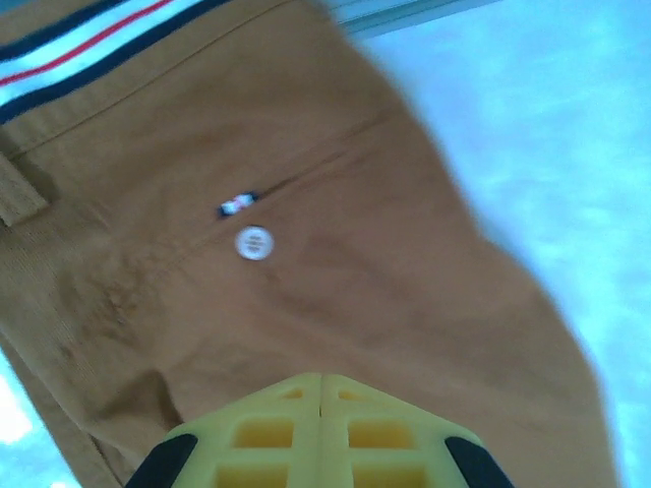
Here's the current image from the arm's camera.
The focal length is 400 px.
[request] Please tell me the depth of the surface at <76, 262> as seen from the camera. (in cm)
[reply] 18 cm.
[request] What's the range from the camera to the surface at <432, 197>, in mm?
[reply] 248 mm.
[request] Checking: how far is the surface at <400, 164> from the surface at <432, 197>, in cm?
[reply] 3 cm.
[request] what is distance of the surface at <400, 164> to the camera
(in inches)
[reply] 9 in.
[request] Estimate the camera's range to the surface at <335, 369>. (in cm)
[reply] 22 cm.
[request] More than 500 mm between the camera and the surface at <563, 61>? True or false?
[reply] False.
